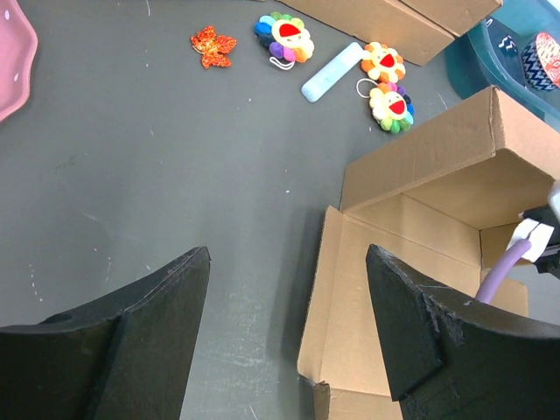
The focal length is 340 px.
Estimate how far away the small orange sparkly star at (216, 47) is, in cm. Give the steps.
Actual size ~ 4.5 cm
Edges: (206, 28), (227, 66)
Size in the image = sqrt((227 - 206)**2 + (66 - 28)**2) = 43 px
Distance from the camera = focal length * actual size / size in the image = 340 * 4.5 / 43 = 35.6 cm
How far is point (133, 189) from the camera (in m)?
0.291
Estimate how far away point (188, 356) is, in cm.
12.1
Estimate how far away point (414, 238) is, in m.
0.438
